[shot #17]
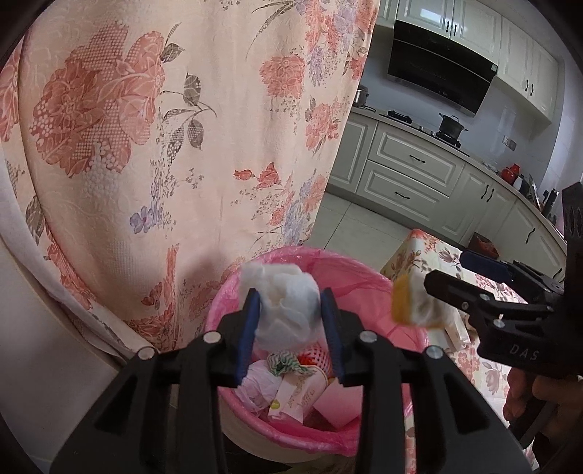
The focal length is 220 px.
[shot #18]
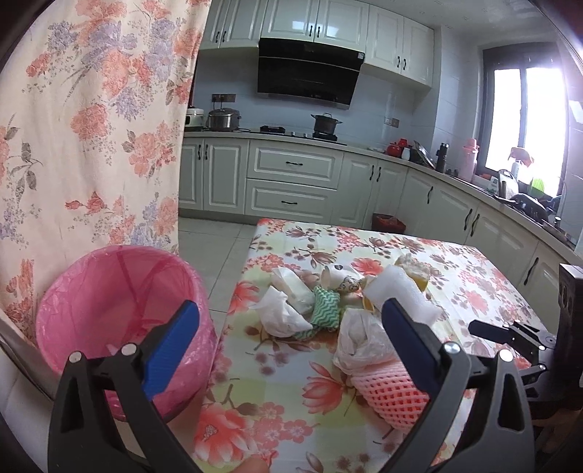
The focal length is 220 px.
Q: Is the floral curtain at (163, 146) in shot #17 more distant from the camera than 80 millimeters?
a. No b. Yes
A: b
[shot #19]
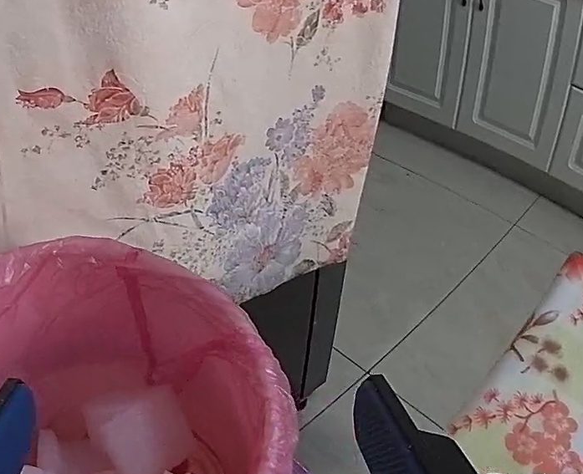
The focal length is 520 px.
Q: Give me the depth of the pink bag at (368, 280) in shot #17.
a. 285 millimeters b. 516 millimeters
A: a
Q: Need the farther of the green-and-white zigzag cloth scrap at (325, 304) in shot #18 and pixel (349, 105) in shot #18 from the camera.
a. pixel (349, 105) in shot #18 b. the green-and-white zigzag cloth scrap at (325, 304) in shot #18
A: a
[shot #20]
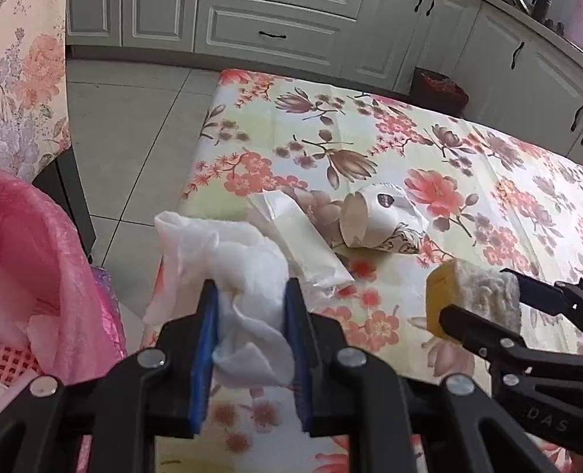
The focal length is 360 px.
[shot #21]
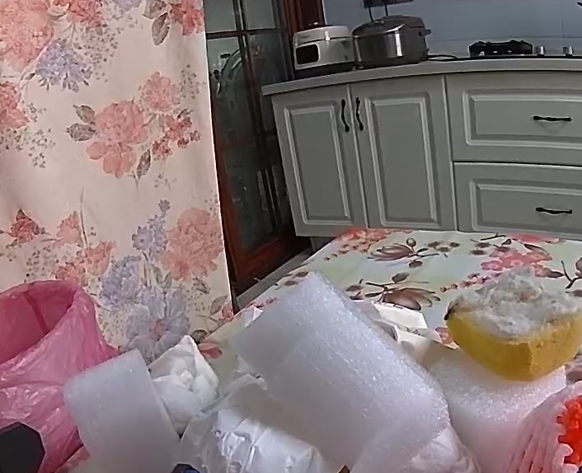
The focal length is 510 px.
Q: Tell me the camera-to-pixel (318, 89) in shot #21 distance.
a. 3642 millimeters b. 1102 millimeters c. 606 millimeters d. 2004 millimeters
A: d
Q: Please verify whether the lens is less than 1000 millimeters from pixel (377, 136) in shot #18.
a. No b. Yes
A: a
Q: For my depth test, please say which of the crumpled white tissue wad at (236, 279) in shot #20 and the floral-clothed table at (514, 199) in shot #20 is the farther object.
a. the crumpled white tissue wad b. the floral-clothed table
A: b
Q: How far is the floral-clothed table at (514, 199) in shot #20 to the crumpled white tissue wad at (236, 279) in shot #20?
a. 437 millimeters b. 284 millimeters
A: a
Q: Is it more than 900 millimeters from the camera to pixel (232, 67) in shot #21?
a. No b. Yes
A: b
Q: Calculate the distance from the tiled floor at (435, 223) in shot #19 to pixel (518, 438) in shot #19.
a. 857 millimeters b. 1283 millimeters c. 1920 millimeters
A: b
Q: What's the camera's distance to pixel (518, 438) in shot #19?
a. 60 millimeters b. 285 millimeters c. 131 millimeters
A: b
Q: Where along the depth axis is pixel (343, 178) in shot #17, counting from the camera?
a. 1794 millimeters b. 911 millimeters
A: a
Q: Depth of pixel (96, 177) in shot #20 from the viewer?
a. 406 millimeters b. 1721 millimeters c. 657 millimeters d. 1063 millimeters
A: d
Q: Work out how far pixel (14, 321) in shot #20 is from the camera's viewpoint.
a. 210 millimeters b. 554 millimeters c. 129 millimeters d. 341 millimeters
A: a
